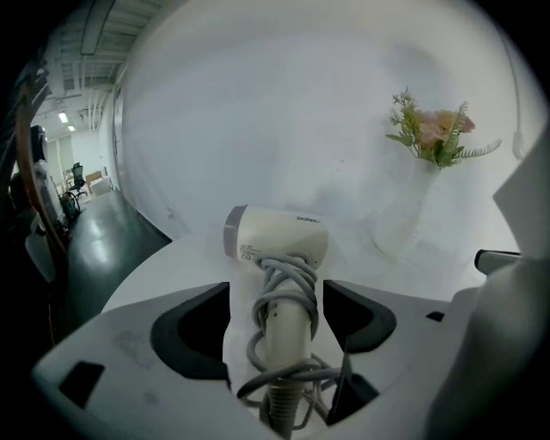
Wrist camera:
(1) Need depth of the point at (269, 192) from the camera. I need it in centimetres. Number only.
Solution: 45.1
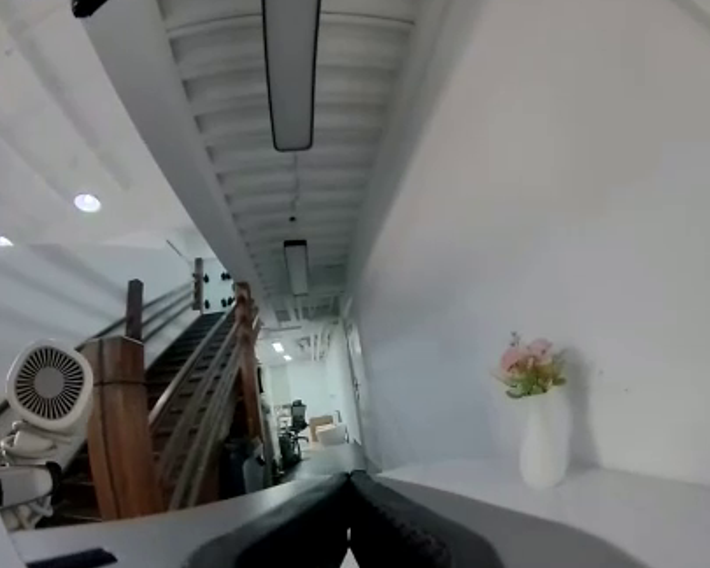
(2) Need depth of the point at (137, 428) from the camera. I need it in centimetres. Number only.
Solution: 61.4
